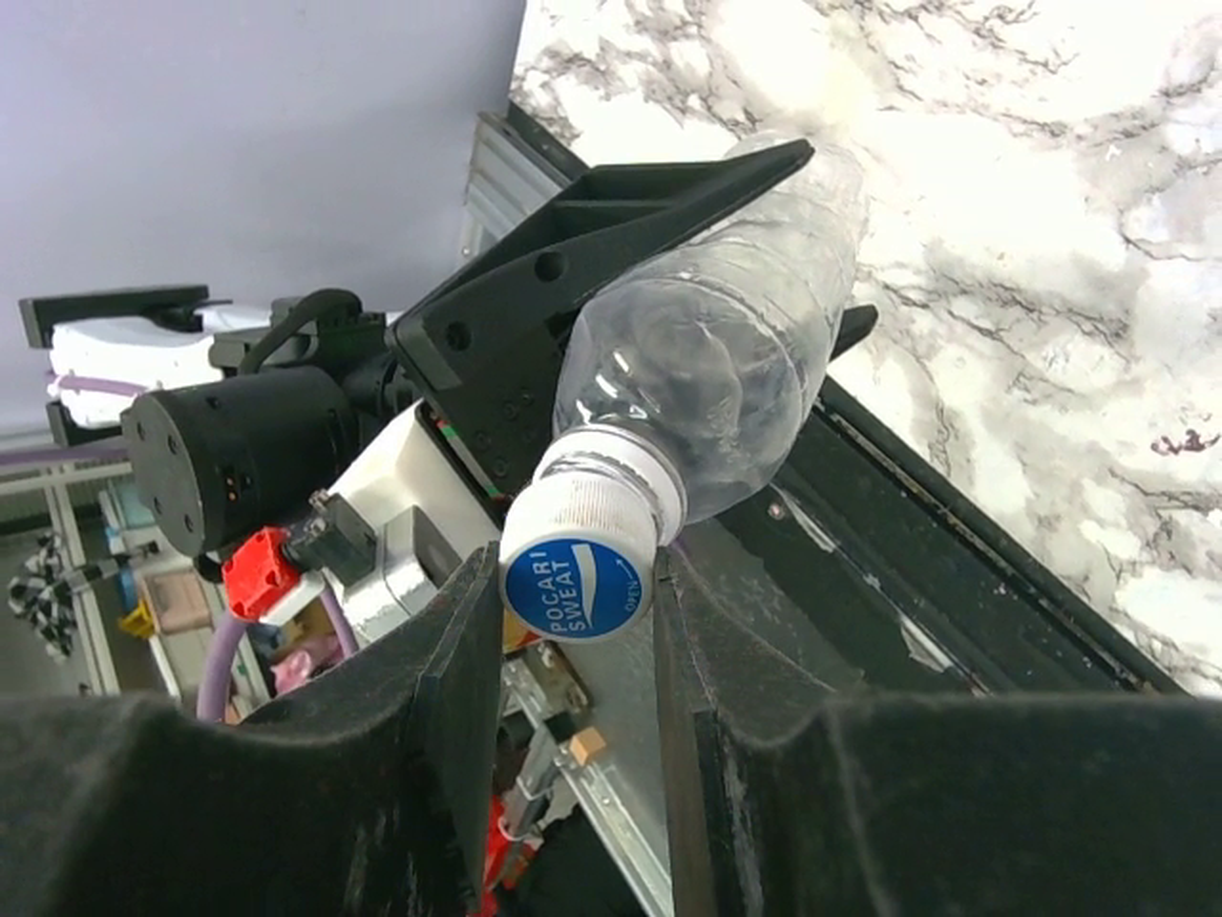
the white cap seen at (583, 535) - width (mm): 28
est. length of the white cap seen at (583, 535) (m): 0.04
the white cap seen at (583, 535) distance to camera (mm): 125
